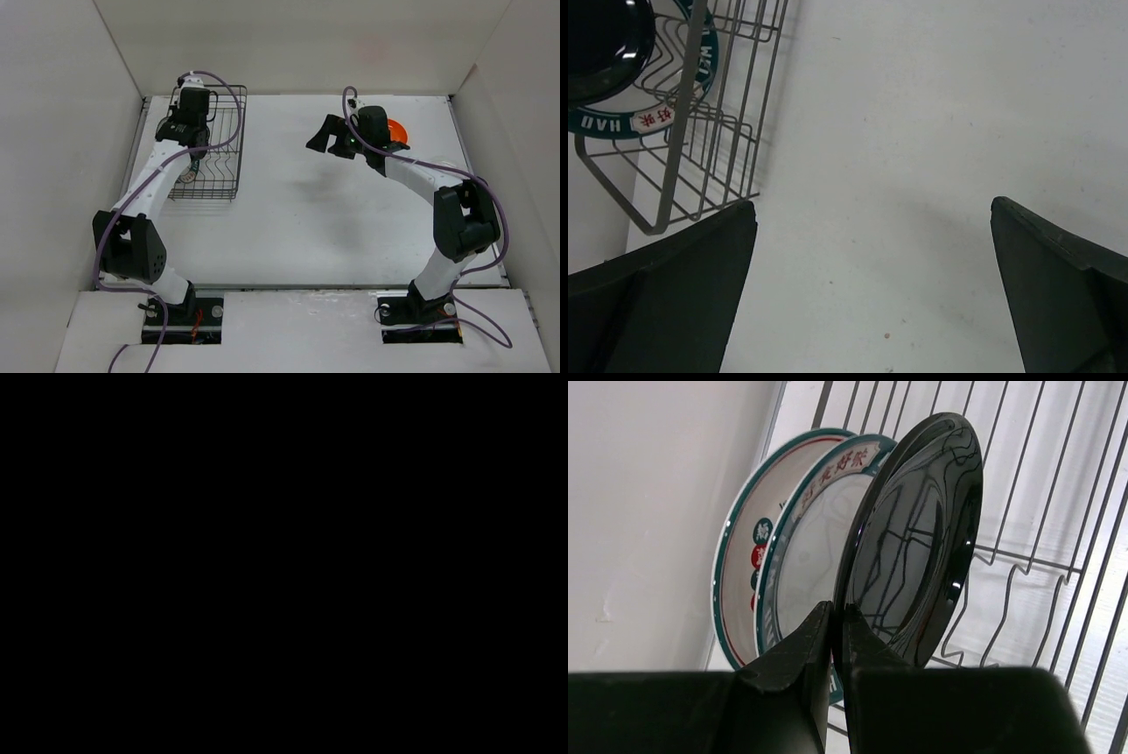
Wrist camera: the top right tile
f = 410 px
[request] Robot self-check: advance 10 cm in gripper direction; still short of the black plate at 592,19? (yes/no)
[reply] yes
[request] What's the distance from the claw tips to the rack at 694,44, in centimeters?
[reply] about 22.4 cm
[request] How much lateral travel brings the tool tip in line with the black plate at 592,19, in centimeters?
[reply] left 25.2 cm
